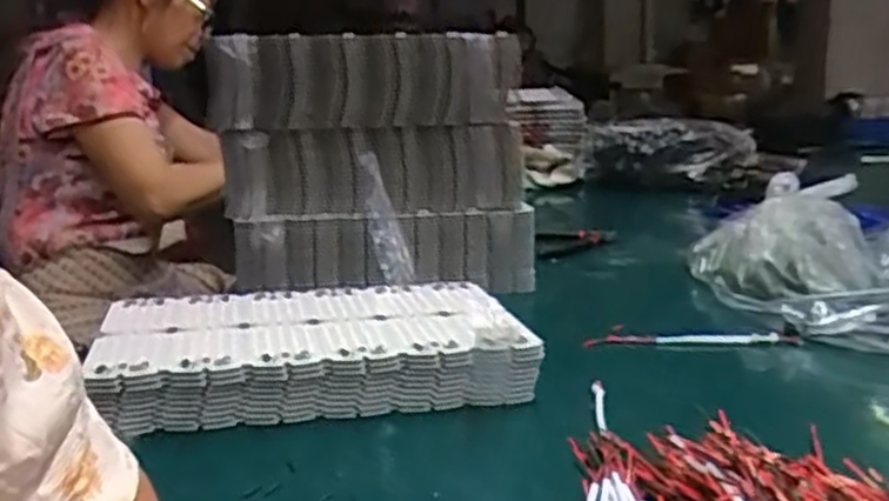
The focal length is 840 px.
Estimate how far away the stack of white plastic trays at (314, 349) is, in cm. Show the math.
Edge pixels: (83, 376), (539, 337)
True span ≈ 33.6 cm
Span in pixels = √((539 − 83)² + (376 − 337)²) = 458 px
Distance from the camera = focal length × true span / span in pixels = 840 × 33.6 / 458 = 61.6 cm
